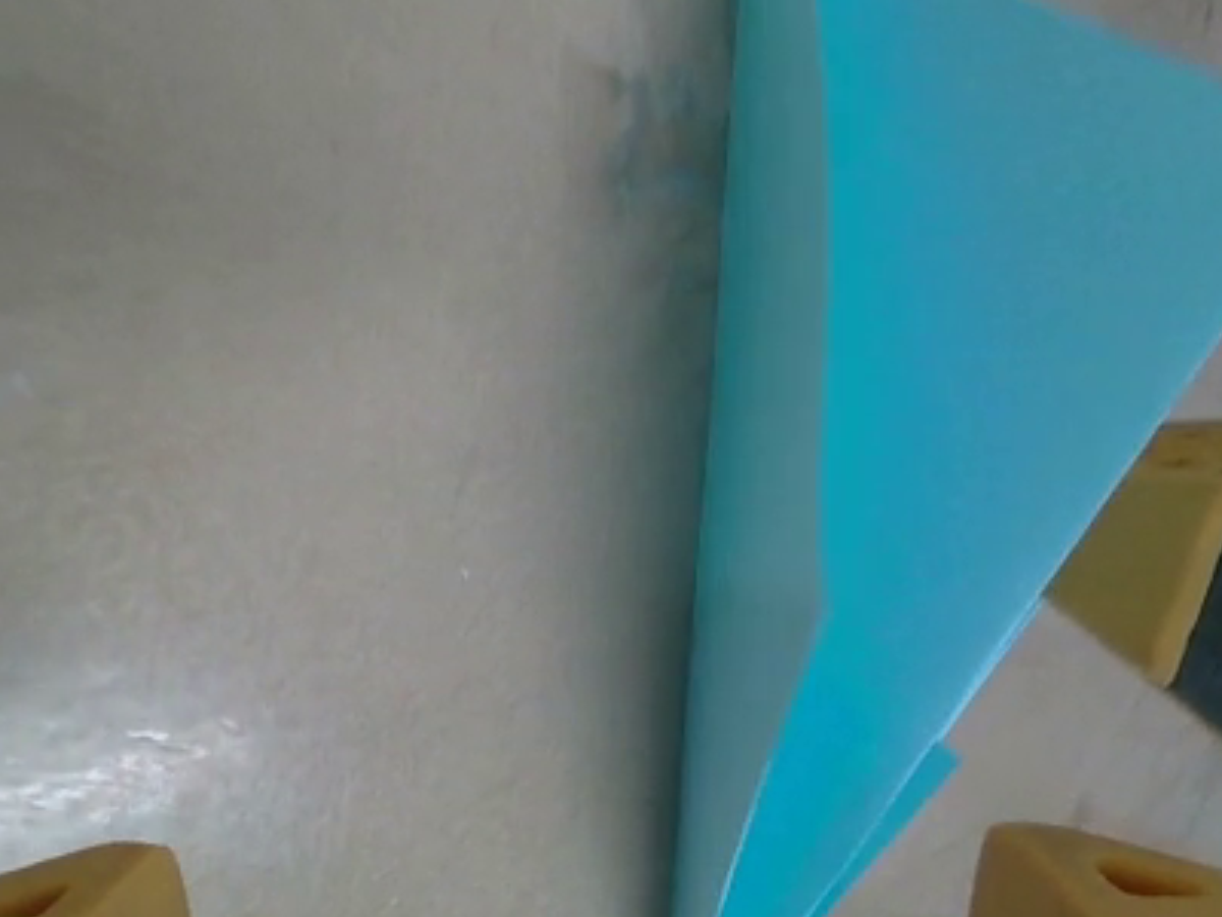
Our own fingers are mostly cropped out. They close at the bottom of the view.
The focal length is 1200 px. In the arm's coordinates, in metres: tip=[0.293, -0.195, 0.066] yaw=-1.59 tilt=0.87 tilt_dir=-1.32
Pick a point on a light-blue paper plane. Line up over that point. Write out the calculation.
Light-blue paper plane: pixel (1009, 218)
Spot straight below the gripper: (209, 691)
Offset right in the picture ≈ 0.095 m
Offset up in the picture ≈ 0.048 m
Picture right, in the arm's axes = (cos(yaw), sin(yaw)) = (cos(-1.59), sin(-1.59)) = (-0.019, -1.000)
Picture up, in the arm's axes = (-sin(yaw), cos(yaw)) = (1.000, -0.019)
Move = offset right · picture right + offset up · picture up = 0.095 · (-0.019, -1.000) + 0.048 · (1.000, -0.019) = (0.046, -0.096) m
Target = tip + move = (0.293, -0.195) + (0.046, -0.096) = (0.339, -0.291) m
Length of the move = √(0.046² + (-0.096)²) = 0.106 m
Already lined up (within 0.02 m)? 0.106 ≥ 0.02, so no
